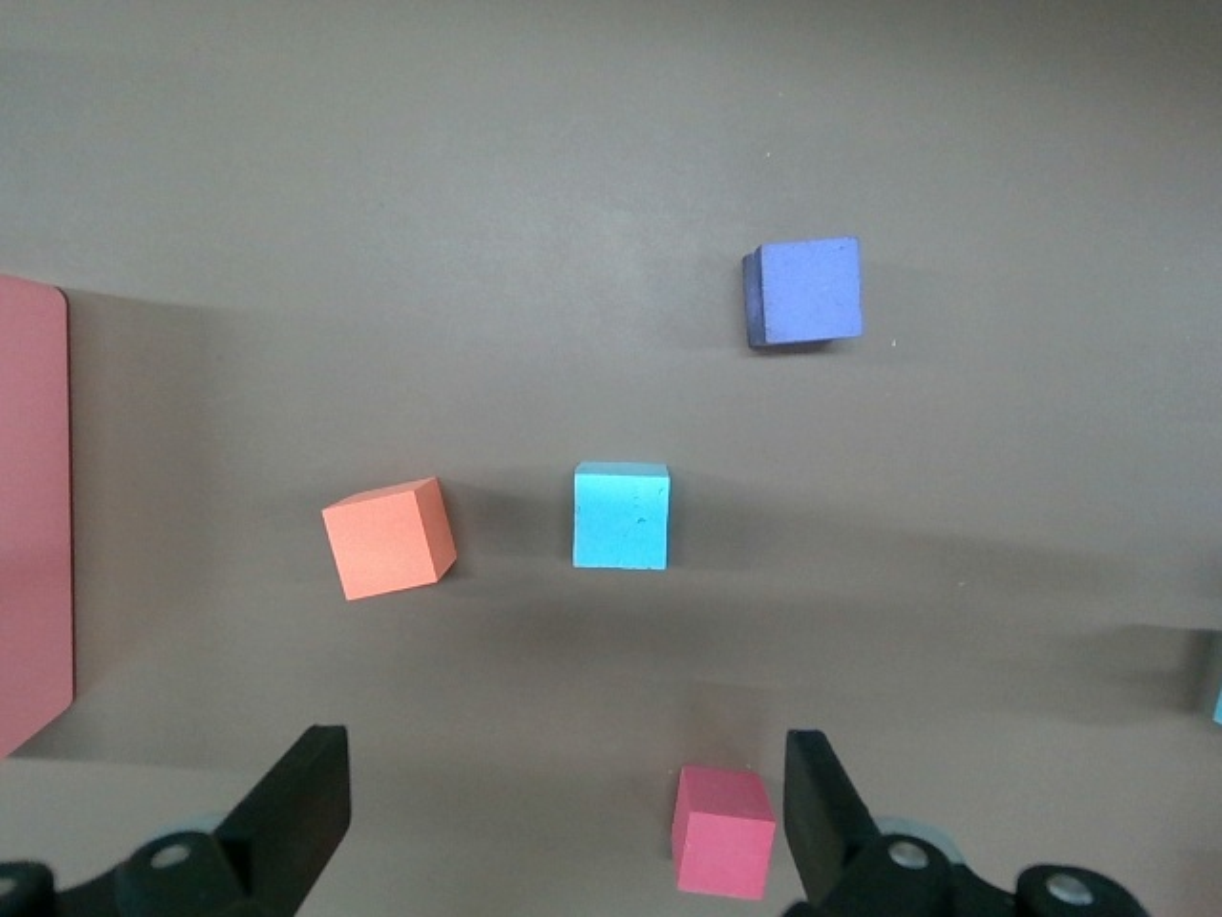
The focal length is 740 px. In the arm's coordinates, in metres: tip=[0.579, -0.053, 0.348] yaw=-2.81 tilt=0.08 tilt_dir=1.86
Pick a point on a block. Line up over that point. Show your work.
Block: at (392, 543)
Spot straight below the gripper: (601, 490)
Gap right in the image ≈ -0.130 m
Gap up in the image ≈ -0.030 m
Image right, in the arm's axes = (cos(yaw), sin(yaw)) = (cos(-2.81), sin(-2.81)) = (-0.946, -0.326)
Image up, in the arm's axes = (-sin(yaw), cos(yaw)) = (0.326, -0.946)
Move = gap right · image right + gap up · image up = -0.130 · (-0.946, -0.326) + (-0.030) · (0.326, -0.946) = (0.113, 0.071) m
New position = tip + move = (0.579, -0.053) + (0.113, 0.071) = (0.692, 0.018) m
Length of the move = √(0.113² + 0.071²) = 0.133 m
Lined up to begin with (within 0.02 m)? 0.133 ≥ 0.02, so no
